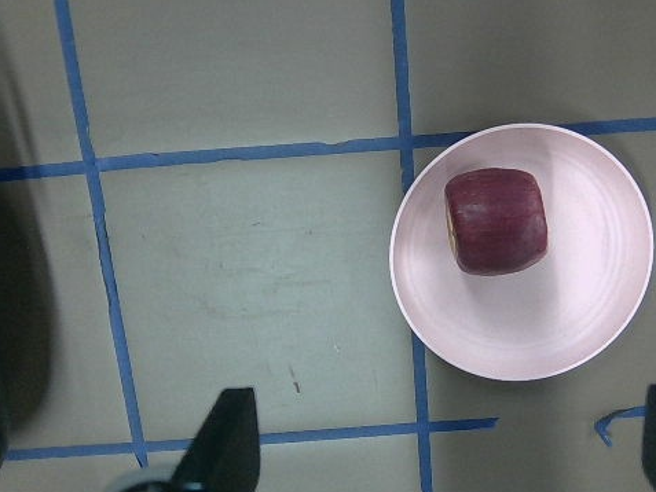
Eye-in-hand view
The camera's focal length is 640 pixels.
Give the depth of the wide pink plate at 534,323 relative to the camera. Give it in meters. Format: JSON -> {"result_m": 0.512}
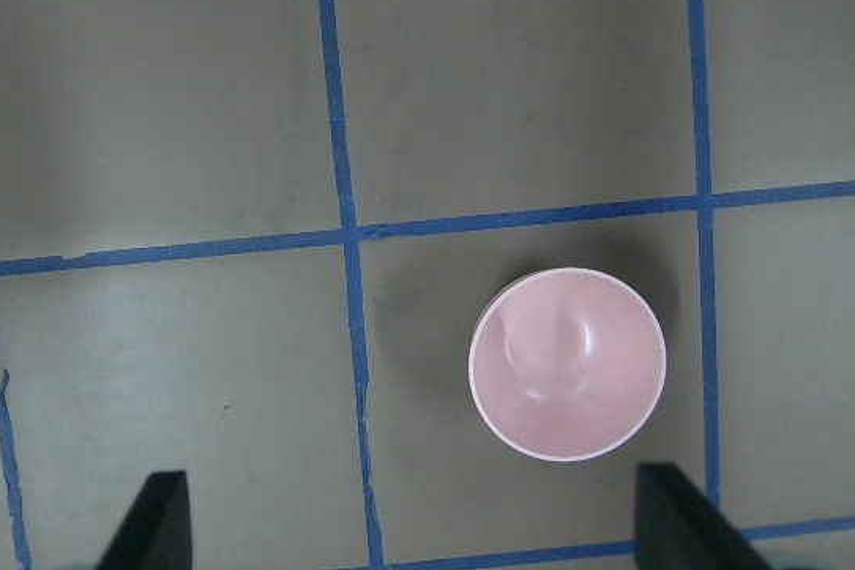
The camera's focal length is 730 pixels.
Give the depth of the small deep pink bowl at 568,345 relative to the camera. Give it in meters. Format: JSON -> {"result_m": 0.490}
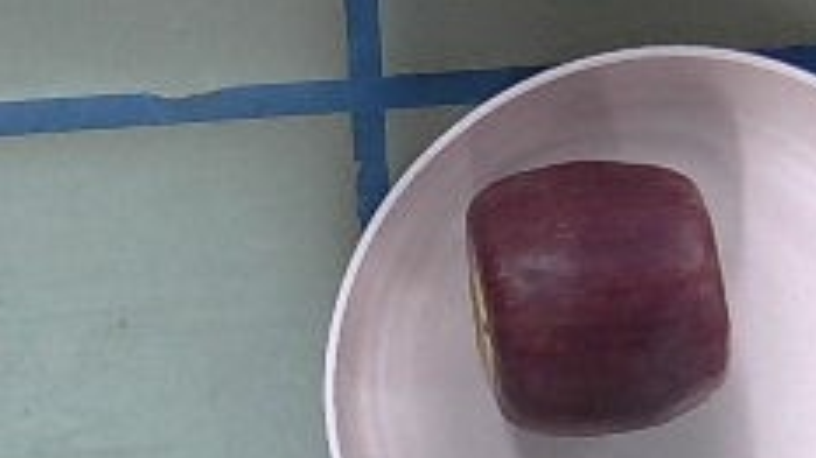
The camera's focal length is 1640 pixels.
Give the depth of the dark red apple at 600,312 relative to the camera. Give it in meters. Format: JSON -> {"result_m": 0.415}
